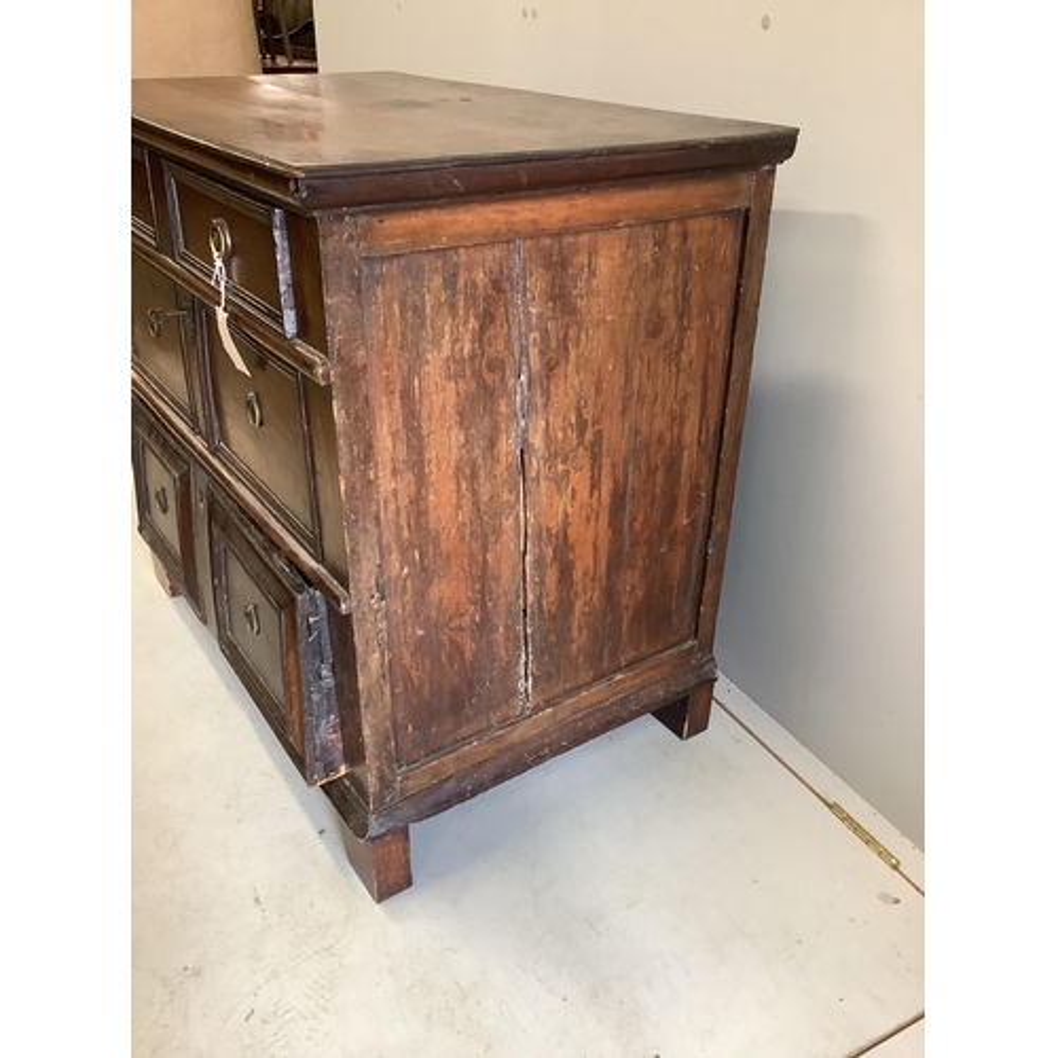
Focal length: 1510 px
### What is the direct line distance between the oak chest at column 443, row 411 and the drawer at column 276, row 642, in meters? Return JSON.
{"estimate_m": 0.329}

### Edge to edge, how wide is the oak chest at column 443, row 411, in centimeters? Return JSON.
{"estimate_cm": 79.8}

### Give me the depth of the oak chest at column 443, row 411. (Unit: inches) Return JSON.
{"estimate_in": 55.2}

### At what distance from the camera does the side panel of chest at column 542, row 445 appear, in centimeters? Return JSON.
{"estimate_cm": 148.1}

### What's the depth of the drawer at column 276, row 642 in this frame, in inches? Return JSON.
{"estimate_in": 61.3}

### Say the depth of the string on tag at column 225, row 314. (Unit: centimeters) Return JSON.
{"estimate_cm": 143.3}

